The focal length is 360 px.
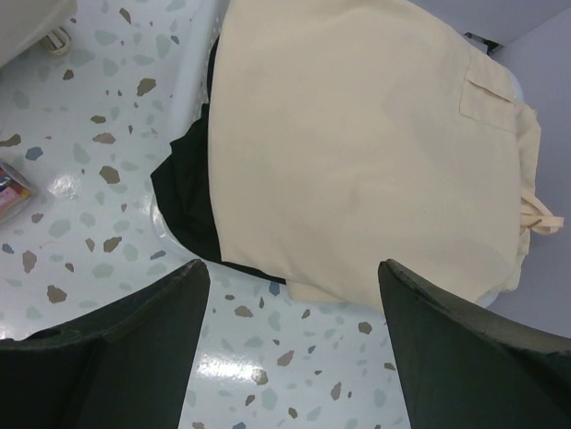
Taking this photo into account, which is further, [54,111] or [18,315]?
[54,111]

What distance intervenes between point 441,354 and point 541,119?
1.591 feet

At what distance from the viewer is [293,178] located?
0.874 ft

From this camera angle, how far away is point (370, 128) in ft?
0.907

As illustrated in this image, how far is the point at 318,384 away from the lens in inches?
16.25

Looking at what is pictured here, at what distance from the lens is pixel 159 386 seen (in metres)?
0.098

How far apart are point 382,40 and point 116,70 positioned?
0.273 meters

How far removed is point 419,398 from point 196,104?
0.274 meters

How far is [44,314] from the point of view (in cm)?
35.1

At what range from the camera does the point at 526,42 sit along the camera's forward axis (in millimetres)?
501

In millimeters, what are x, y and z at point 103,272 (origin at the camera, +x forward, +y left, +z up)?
(367, 183, -58)

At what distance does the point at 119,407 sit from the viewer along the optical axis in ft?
0.253

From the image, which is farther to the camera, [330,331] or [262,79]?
[330,331]

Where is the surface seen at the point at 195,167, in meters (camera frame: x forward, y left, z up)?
(0.286, 0.070, 0.036)

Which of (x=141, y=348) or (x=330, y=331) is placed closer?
(x=141, y=348)

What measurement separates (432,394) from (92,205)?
36.8 cm

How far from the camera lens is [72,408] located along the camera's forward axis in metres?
0.063
